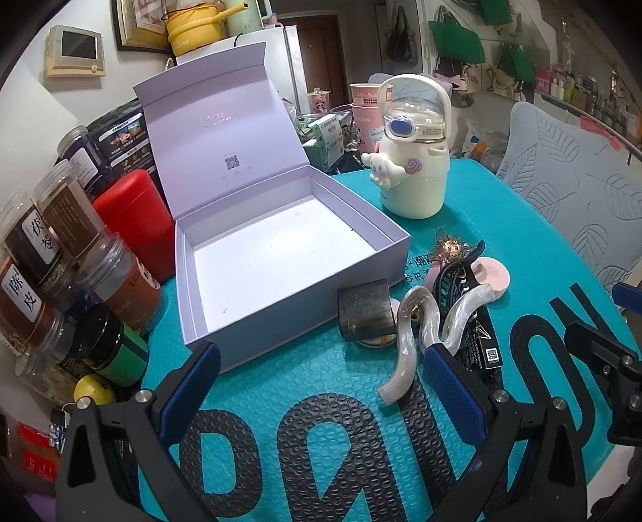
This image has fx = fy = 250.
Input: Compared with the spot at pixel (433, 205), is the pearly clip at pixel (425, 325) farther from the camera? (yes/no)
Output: No.
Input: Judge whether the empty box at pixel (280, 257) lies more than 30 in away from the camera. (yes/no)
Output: No.
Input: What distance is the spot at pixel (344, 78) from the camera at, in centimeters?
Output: About 290.0 cm from the camera.
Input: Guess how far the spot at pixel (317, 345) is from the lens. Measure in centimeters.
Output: Depth: 21.7 cm.
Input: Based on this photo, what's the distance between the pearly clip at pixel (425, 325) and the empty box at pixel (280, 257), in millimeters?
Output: I get 191 mm.
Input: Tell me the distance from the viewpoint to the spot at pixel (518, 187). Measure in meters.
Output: Close to 0.390 m.
